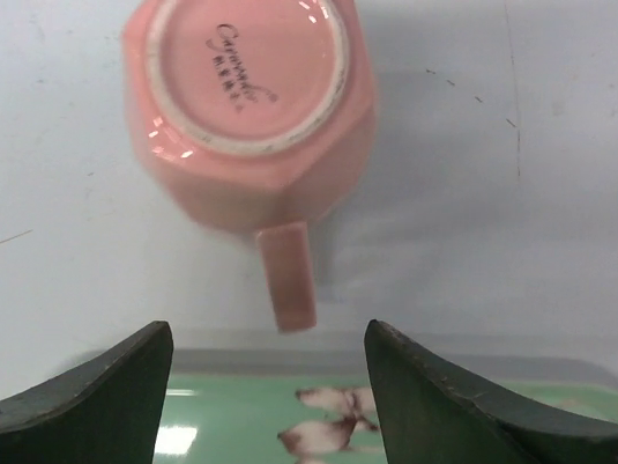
Quick one: fingertip distance to the pink mug near 251,95 (inches)? -> 3 inches.
